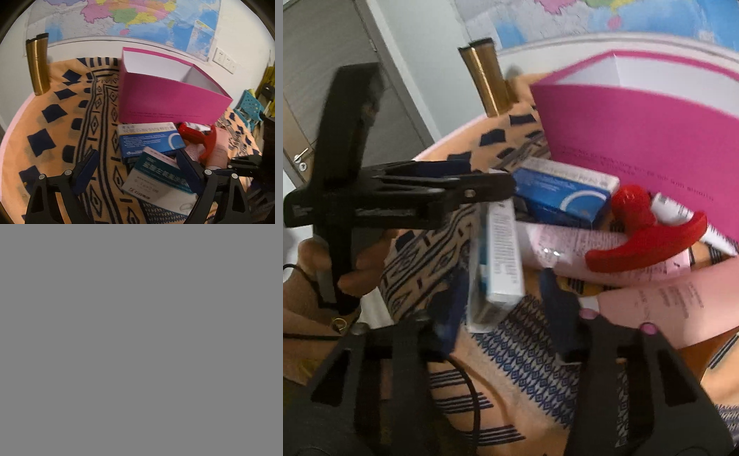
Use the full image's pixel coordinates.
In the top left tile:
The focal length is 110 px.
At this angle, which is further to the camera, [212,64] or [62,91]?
[212,64]

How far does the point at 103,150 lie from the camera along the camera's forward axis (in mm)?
161

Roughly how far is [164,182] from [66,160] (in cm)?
14.4

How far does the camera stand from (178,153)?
10.4 centimetres

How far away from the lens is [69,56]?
0.994 ft

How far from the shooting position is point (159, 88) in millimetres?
158

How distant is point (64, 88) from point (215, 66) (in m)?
0.698

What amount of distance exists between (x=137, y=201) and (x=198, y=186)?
0.089 metres

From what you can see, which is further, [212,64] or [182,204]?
[212,64]

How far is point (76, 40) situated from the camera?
263mm

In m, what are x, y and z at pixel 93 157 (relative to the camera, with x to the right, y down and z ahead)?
(-0.044, 0.036, 0.093)

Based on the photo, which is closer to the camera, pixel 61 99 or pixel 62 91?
pixel 61 99

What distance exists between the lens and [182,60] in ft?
1.100

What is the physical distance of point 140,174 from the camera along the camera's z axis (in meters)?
0.110

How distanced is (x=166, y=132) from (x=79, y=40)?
1.429 ft

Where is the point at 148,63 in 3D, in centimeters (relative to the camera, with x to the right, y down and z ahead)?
(3.9, -20.7, 34.2)

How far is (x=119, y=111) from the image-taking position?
19.3 cm
